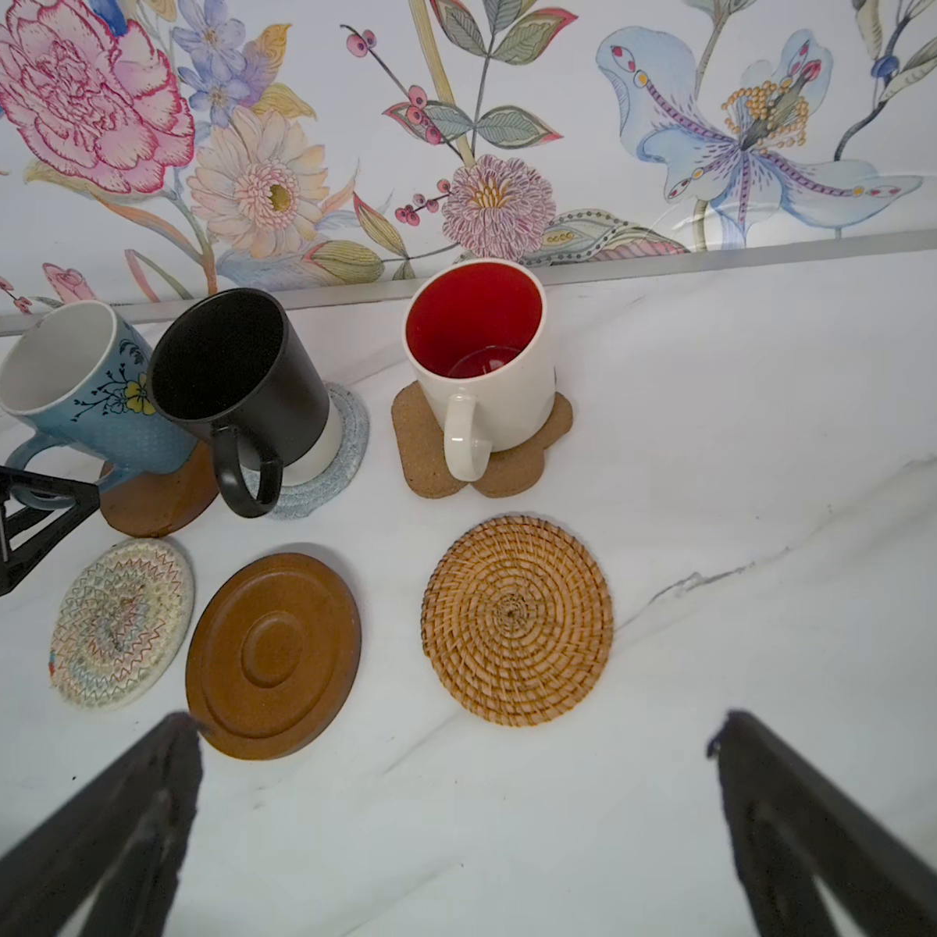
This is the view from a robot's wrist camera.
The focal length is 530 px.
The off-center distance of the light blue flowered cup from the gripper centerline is 21 centimetres left.
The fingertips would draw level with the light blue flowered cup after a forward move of 22 centimetres.
